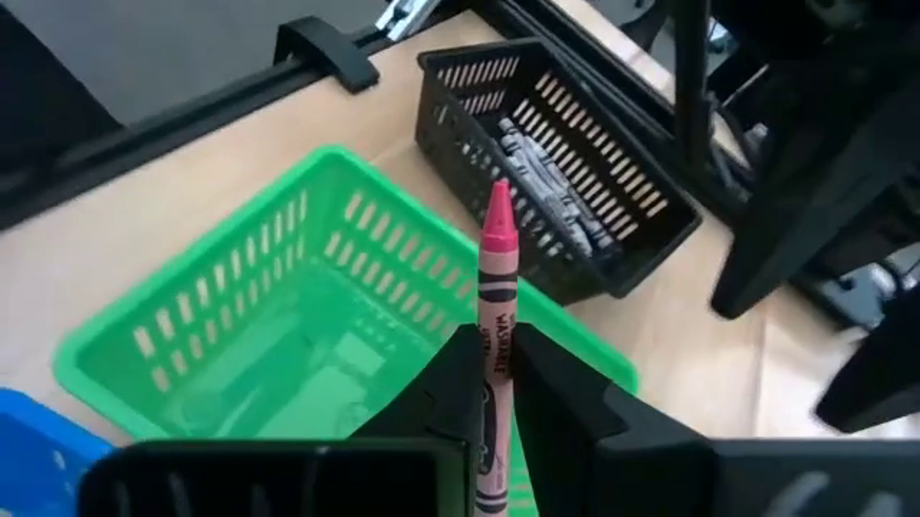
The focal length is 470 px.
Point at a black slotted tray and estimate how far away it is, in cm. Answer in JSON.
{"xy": [554, 158], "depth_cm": 31.5}
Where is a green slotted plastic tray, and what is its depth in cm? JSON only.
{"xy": [173, 336], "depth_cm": 14.0}
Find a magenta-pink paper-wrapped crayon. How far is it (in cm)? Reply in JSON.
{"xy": [495, 280], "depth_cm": 9.7}
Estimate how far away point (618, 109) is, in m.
0.385
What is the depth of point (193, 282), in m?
0.136
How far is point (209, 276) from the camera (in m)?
0.143
